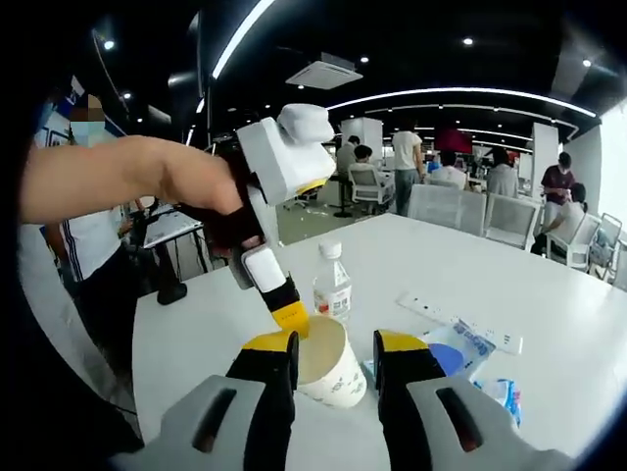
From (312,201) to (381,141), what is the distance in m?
2.612

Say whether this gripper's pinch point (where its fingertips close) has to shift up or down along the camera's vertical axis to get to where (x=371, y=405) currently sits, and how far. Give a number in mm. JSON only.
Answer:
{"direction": "down", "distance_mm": 174}

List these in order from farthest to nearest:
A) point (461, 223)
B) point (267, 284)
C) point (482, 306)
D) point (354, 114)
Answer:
1. point (354, 114)
2. point (461, 223)
3. point (482, 306)
4. point (267, 284)

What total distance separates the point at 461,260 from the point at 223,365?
708 mm

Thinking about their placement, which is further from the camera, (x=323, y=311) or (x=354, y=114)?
(x=354, y=114)

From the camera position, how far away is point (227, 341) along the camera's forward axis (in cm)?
32.6

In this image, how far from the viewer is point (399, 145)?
2114 mm

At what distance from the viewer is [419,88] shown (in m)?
2.899

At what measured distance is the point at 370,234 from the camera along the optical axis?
0.833 metres

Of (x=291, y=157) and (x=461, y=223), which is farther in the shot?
(x=461, y=223)

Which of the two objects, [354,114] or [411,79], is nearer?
[411,79]

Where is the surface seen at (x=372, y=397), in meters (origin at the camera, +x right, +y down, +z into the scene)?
(0.061, 0.224, 0.229)

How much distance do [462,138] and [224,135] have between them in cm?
593.2

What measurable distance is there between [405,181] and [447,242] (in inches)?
66.46

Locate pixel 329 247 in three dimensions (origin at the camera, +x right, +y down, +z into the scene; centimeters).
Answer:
(0.0, 1.1, 29.4)

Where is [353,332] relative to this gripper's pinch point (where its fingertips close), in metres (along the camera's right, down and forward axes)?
(0.032, 0.116, 0.233)

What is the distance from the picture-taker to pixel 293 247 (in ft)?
2.407

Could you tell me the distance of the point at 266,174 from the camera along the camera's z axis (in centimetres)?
13.6

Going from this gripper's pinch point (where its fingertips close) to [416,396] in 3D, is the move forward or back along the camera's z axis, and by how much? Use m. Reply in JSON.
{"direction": "back", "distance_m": 0.078}

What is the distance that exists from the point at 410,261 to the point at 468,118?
597.0 cm

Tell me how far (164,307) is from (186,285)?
115 millimetres

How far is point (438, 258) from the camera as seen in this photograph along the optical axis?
1.992 ft

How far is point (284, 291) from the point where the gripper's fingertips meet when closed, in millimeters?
52

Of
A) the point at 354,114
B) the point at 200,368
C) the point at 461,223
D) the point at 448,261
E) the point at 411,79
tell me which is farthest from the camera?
the point at 354,114

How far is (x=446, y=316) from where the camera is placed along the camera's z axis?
1.203 feet

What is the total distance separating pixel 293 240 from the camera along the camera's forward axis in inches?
116.43

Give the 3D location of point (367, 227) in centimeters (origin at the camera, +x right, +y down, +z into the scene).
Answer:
(16.9, -5.8, 91.6)
